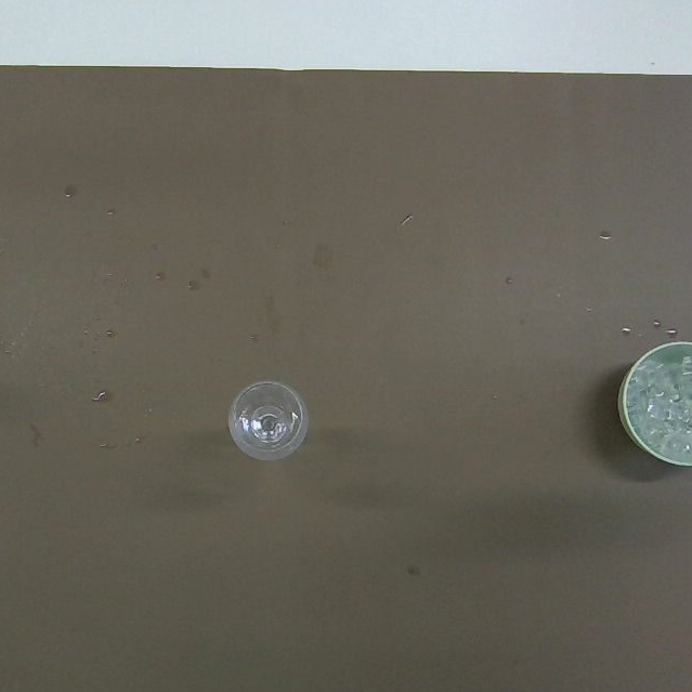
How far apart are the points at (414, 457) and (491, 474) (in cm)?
8.9
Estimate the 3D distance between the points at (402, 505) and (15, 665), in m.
0.47
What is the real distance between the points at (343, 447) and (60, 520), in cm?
33.3
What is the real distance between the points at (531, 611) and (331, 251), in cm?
46.7
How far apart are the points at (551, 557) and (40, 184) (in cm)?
73.6
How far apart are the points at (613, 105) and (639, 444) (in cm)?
40.7
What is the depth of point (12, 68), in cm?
89.7
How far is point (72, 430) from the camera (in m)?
0.85
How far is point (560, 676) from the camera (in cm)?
82.0
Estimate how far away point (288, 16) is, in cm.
91.5
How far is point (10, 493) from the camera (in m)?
0.85
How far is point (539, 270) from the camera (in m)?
0.88
